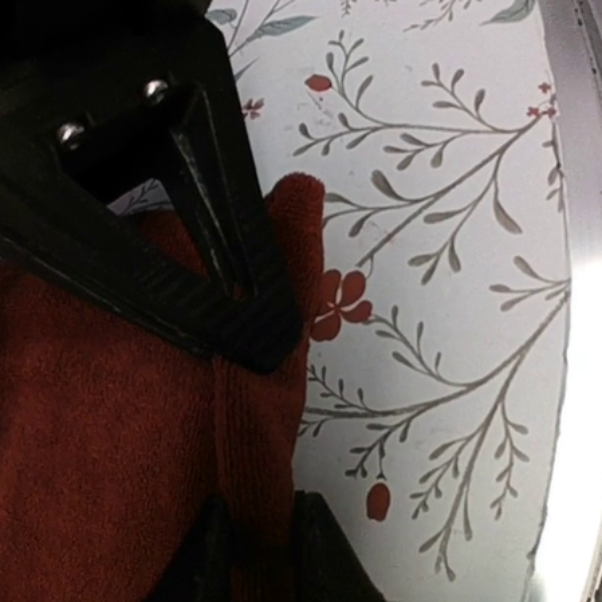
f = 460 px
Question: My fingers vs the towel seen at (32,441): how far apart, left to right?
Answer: That's 3.0 in to the left.

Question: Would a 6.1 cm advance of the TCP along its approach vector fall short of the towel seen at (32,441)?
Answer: No.

